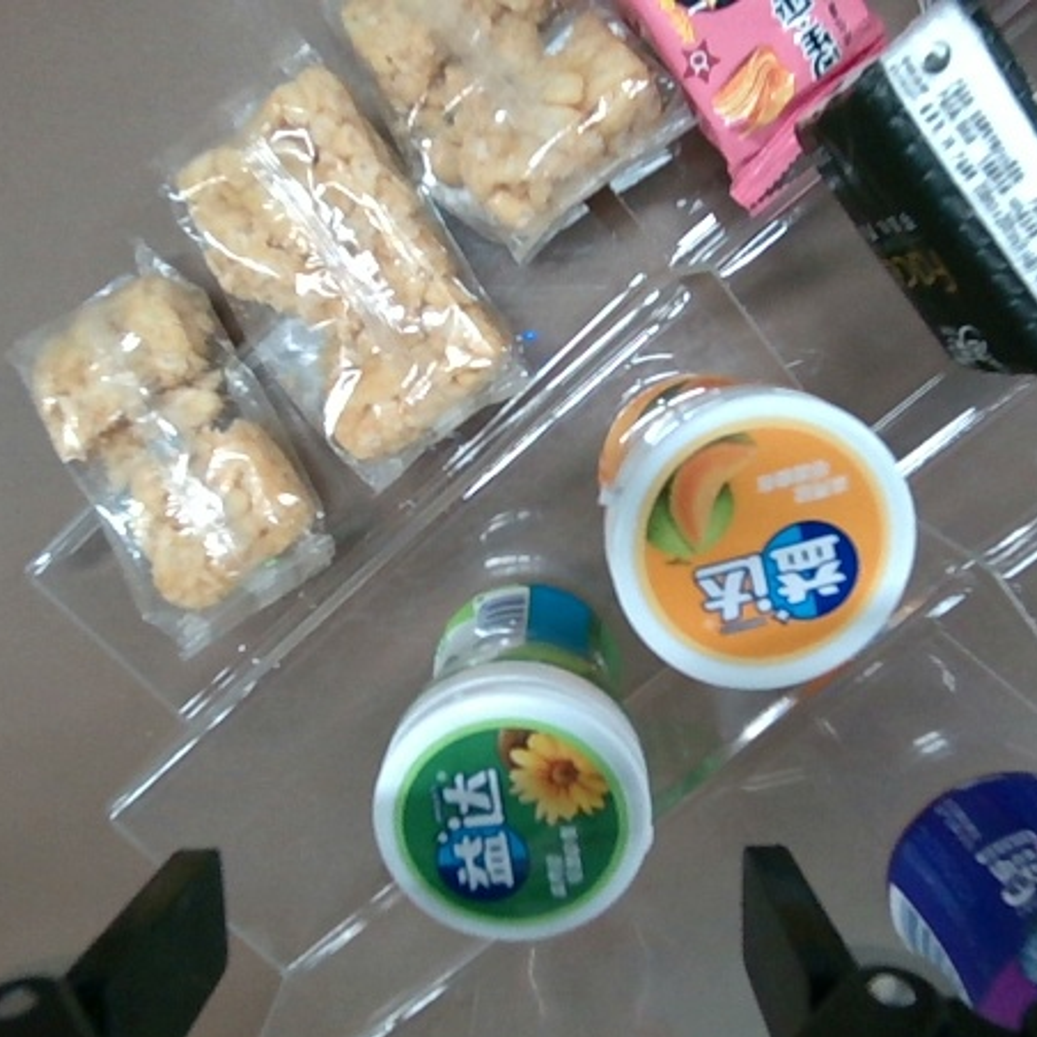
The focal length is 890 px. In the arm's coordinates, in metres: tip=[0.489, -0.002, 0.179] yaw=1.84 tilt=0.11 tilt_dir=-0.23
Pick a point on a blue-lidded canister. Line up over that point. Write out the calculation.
Blue-lidded canister: pixel (1024, 893)
Going straight down, the gripper lands at: (502, 804)
Error right in the picture ≈ 0.096 m
Error up in the picture ≈ -0.012 m
Picture right, in the arm's axes = (cos(yaw), sin(yaw)) = (cos(1.84), sin(1.84)) = (-0.266, 0.964)
Picture up, in the arm's axes = (-sin(yaw), cos(yaw)) = (-0.964, -0.266)
Move = error right × picture right + error up × picture up = 0.096 × (-0.266, 0.964) + (-0.012) × (-0.964, -0.266) = (-0.014, 0.096) m
New position = tip + move = (0.489, -0.002) + (-0.014, 0.096) = (0.475, 0.094) m
Distance to move = √((-0.014)² + 0.096²) = 0.097 m
Already lined up (within 0.02 m)? 0.097 ≥ 0.02, so no
